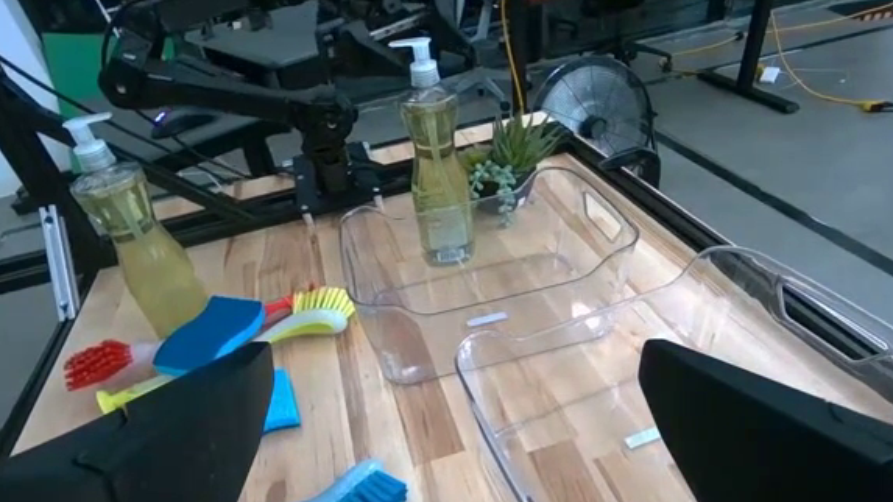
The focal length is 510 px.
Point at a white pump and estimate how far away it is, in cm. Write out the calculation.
Position in the image: (91, 150)
Endpoints: (87, 116), (95, 170)
Size in the image = sqrt((95 - 87)^2 + (170 - 116)^2) = 55 px
Actual size ≈ 4.6 cm
Depth = focal length * actual size / size in the image = 510 * 4.6 / 55 = 42.7 cm
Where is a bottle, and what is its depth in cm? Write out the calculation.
Position in the image: (108, 187)
Endpoints: (71, 120), (188, 320)
Size in the image = sqrt((188 - 71)^2 + (320 - 120)^2) = 232 px
Actual size ≈ 21.2 cm
Depth = focal length * actual size / size in the image = 510 * 21.2 / 232 = 46.6 cm
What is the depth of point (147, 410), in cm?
7.3
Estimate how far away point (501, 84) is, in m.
3.131
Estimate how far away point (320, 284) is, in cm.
60.9
